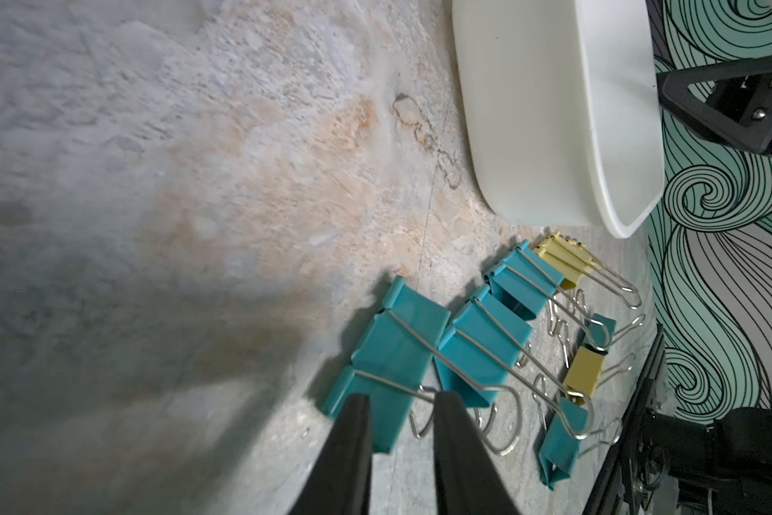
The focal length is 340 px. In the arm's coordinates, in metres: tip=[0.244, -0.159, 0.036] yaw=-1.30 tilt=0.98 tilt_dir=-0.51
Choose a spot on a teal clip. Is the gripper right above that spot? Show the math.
Teal clip: pixel (397, 354)
Where the gripper would land: (344, 388)
Error right in the image ~ 0.016 m
Error up in the image ~ 0.009 m
Image right, in the arm's axes = (cos(yaw), sin(yaw)) = (cos(-1.30), sin(-1.30)) = (0.267, -0.964)
Image up, in the arm's axes = (-sin(yaw), cos(yaw)) = (0.964, 0.267)
Move = error right * image right + error up * image up = 0.016 * (0.267, -0.964) + 0.009 * (0.964, 0.267) = (0.013, -0.013) m
Target = tip + move = (0.244, -0.159) + (0.013, -0.013) = (0.257, -0.172) m
Distance to move = sqrt(0.013**2 + (-0.013)**2) = 0.018 m
Lined up (within 0.02 m)? 0.018 < 0.02, so yes
